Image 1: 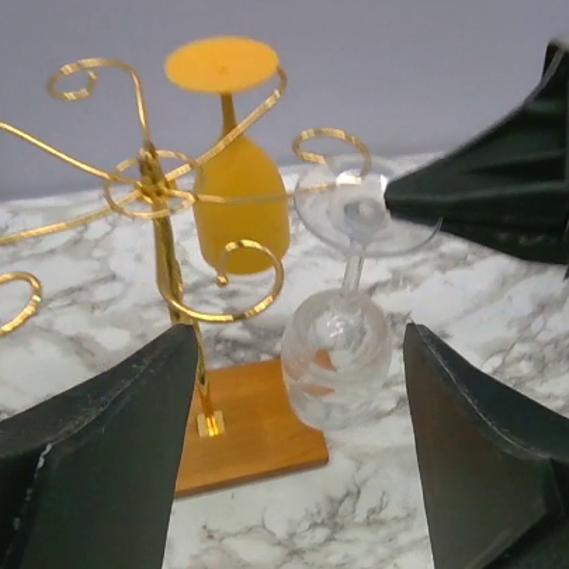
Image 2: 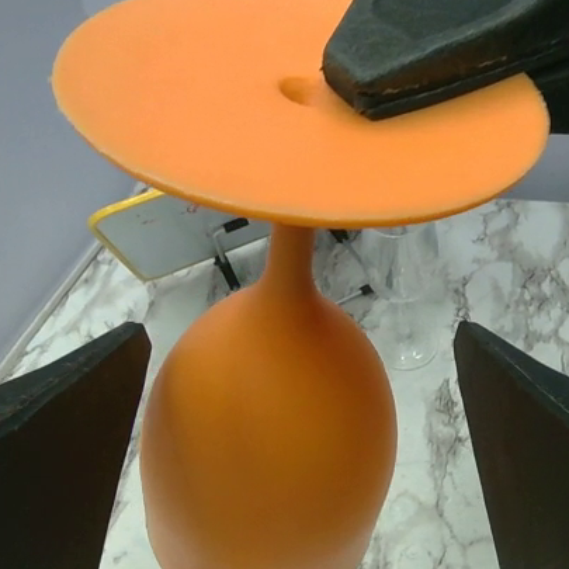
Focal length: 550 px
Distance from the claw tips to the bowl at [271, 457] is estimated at 37 mm.
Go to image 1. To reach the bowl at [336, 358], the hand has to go right.
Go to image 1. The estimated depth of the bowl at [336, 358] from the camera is 311 mm.
